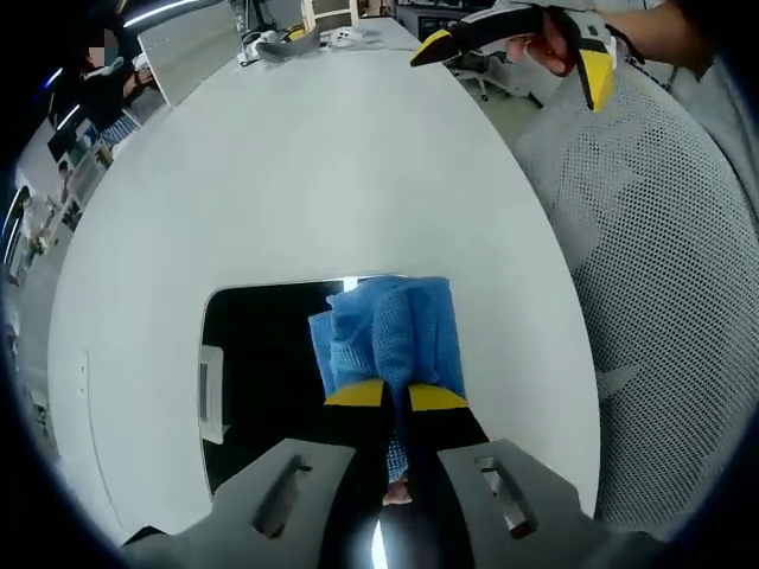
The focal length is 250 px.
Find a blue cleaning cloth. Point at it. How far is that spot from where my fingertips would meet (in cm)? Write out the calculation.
Where the fingertips would meet: at (384, 376), depth ≈ 12.4 cm
Blue cleaning cloth: at (388, 328), depth ≈ 11.6 cm
Forward = object depth − fingertip depth = 11.6 − 12.4 = -0.8 cm
Right of the fingertips ≈ 0.2 cm
Down from the fingertips ≈ -2.7 cm
Straight-line distance = √(forward² + right² + down²) = √((-0.8)² + 0.2² + (-2.7)²) = 2.8 cm
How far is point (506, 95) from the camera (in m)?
1.605
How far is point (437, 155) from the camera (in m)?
0.210
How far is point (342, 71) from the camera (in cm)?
33.8
